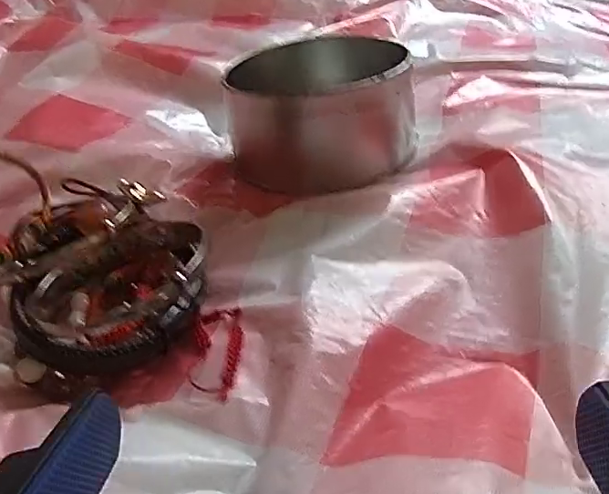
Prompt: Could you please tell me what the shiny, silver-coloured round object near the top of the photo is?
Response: It looks like a short, open metal ring or cylinder.

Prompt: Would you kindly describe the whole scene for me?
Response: A shiny, creased plastic sheet with a checked pattern covers the surface. A silver-coloured round metal object stands towards the back, and a tangled pile of what look like bracelets and cords lies on the left. Two dark blue gripper fingertips show at the bottom corners.

Prompt: Figure out the depth difference between the spot at pixel (235, 314) and the closer spot at pixel (211, 404)
(Unit: mm)
Response: 31 mm

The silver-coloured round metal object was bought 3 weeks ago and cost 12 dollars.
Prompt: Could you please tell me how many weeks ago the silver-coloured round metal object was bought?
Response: It was bought 3 weeks ago.

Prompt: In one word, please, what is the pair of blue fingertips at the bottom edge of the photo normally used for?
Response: Gripping

Prompt: What's the camera's distance to the red-and-white checked plastic sheet at (528, 320) (mm)?
Response: 173 mm

Prompt: 500 mm — is the round metal tin at (320, 124) closer than that to the camera?
Response: Yep

